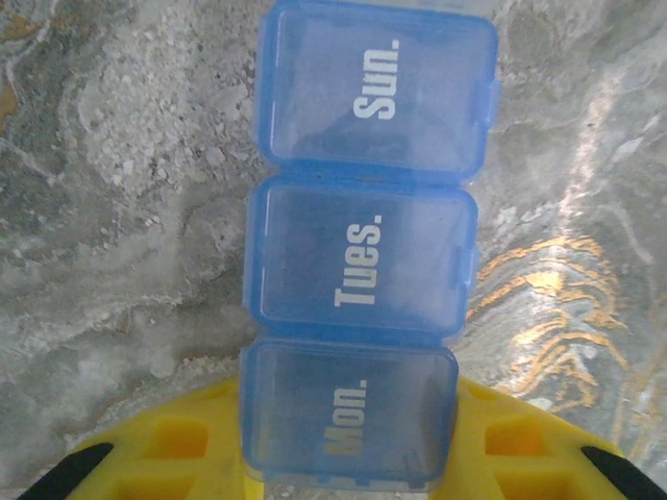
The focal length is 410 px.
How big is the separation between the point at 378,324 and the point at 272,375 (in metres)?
0.021

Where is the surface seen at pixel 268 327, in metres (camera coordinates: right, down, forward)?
(-0.012, 0.014, 0.072)

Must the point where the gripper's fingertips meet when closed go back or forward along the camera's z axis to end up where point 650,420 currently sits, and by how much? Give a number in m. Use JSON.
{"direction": "forward", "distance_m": 0.018}

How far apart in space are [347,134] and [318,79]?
1.0 cm

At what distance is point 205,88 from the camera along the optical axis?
0.289 feet

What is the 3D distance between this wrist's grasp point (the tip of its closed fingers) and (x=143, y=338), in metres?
0.050

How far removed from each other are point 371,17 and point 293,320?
0.172ft

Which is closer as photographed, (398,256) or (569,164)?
(398,256)

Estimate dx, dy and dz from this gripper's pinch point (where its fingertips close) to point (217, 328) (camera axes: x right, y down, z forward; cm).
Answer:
(-3.0, -1.7, 0.4)

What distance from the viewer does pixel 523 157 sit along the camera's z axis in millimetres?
96

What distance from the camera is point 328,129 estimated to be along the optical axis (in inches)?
2.68

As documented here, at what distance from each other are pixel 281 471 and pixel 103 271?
0.194 feet

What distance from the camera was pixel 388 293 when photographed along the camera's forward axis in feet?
0.236

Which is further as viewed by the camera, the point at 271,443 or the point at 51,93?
the point at 51,93

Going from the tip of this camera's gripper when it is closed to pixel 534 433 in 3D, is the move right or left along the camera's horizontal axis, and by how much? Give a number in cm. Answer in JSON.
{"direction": "right", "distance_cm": 3.0}

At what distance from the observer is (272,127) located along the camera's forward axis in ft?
0.223

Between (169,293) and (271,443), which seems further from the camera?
(169,293)

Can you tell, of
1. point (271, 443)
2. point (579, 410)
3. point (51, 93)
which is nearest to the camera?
point (271, 443)

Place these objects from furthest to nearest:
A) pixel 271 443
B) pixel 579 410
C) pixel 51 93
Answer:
pixel 579 410
pixel 51 93
pixel 271 443

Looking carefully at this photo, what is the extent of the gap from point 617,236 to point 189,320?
10.7 centimetres

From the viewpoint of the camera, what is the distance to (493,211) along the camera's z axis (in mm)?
97

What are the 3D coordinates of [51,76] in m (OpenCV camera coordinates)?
(-0.060, -0.037, 0.085)

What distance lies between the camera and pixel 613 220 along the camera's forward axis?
0.100m

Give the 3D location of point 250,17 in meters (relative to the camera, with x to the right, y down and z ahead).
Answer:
(-0.019, -0.050, 0.086)

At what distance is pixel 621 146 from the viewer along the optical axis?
97 mm

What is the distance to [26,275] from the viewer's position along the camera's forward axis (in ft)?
0.300

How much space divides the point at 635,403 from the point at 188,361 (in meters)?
0.118
